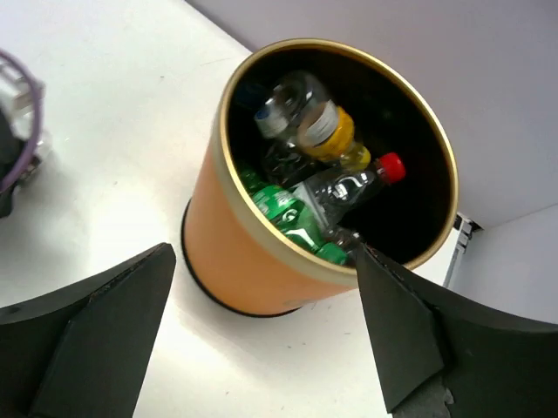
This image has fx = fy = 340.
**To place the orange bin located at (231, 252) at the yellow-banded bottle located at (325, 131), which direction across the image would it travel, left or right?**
Right.

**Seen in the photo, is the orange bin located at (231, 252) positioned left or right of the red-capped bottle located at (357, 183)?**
Left.

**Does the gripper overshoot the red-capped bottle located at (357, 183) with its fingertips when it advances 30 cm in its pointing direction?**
Yes.

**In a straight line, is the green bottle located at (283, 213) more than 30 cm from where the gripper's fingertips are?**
No.

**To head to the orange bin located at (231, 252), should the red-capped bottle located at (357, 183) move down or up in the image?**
Down.

